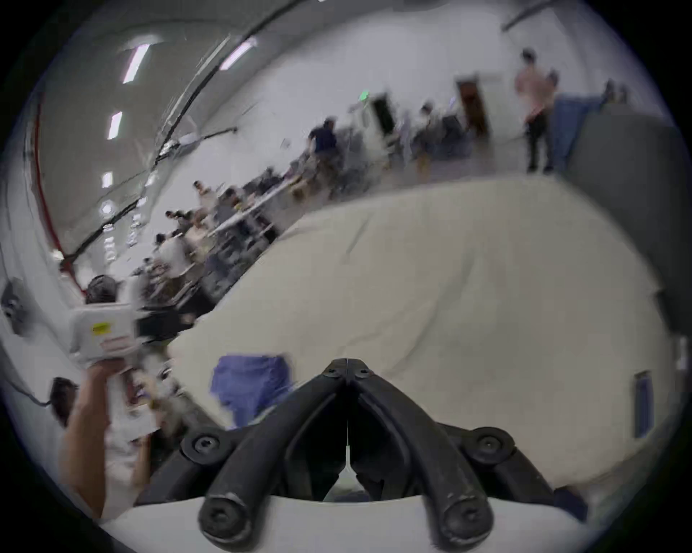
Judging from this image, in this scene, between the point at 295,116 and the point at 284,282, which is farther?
the point at 295,116

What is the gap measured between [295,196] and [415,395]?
19.184ft

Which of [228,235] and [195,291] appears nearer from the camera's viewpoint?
[195,291]

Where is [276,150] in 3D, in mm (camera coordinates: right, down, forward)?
(-2790, -5115, 6969)

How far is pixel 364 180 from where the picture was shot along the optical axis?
4523 mm

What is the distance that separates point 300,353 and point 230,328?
1.419 feet

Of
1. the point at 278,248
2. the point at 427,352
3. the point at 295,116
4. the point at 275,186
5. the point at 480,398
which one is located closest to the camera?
the point at 480,398

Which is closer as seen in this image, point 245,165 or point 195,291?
point 195,291

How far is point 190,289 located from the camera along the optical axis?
171.3 centimetres

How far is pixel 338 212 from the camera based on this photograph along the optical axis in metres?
1.402

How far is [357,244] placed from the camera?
36.35 inches

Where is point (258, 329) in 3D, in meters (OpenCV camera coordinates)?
(-0.324, 0.197, 0.700)

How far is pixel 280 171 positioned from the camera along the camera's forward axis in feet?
24.915

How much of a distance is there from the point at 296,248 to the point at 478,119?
7122 millimetres

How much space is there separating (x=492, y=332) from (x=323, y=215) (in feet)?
4.504

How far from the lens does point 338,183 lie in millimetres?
4900

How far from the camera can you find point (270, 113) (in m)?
5.928

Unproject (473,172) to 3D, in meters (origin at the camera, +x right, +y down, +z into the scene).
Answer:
(2.195, -1.798, 2.810)

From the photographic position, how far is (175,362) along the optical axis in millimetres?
731

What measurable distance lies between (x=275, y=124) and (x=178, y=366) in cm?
863.2

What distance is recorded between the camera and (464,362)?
14.22 inches

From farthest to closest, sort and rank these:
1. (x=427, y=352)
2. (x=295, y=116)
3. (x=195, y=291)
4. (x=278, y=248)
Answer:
(x=295, y=116) > (x=195, y=291) > (x=278, y=248) > (x=427, y=352)

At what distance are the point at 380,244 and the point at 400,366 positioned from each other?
55.3 centimetres
